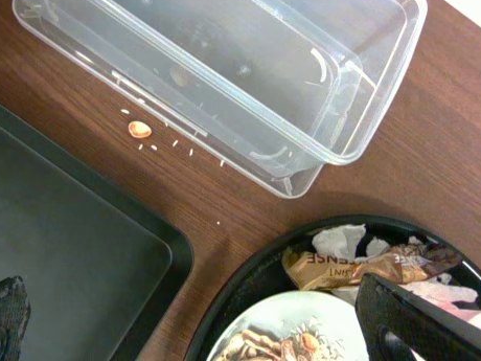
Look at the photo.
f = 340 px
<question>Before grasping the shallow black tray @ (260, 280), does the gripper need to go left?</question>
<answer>No</answer>
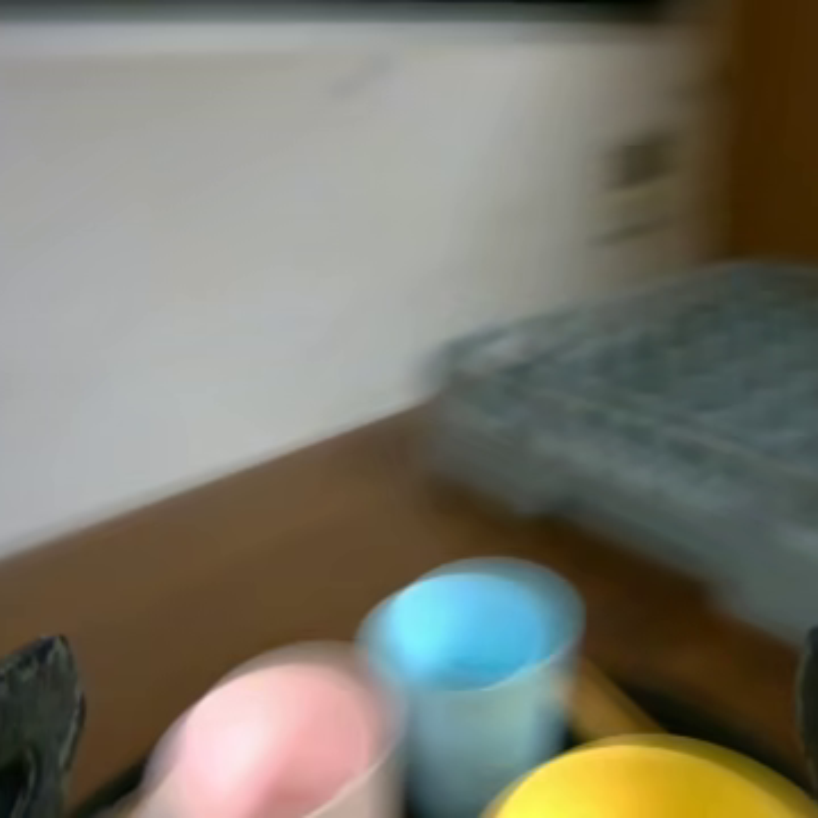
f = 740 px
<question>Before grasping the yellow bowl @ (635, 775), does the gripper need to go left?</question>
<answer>No</answer>
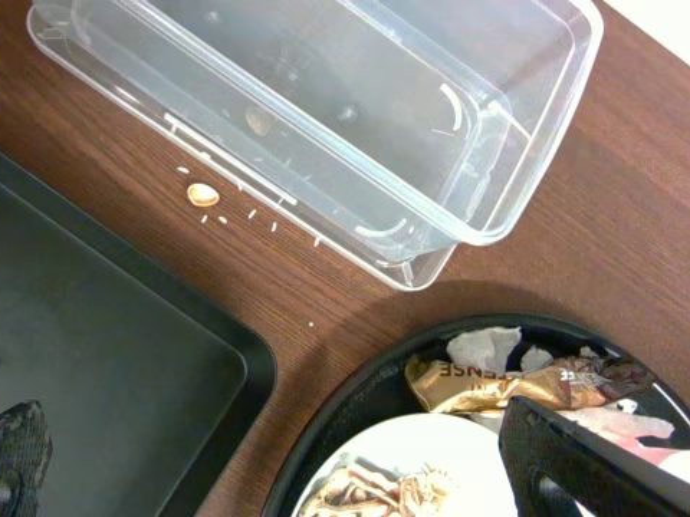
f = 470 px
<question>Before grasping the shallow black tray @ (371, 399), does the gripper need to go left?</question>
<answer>No</answer>
